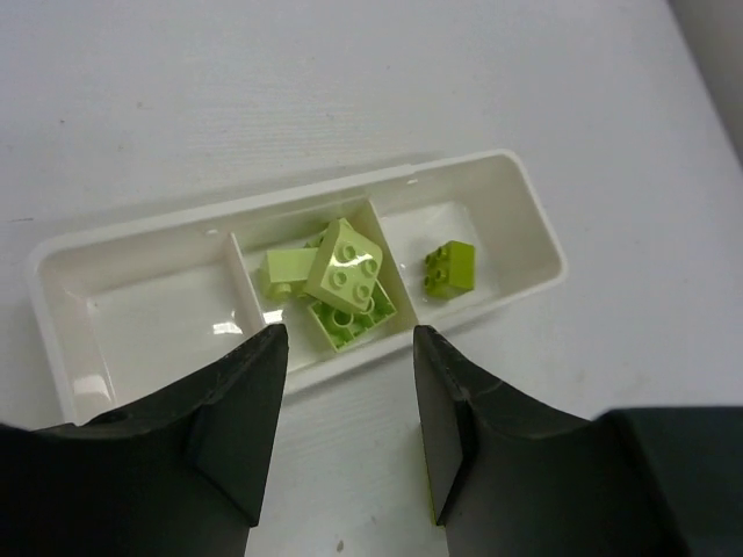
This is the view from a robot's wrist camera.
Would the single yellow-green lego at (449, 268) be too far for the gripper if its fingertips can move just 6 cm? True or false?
true
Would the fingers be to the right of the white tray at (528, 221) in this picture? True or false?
false
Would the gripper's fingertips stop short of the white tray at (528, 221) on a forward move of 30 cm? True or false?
false
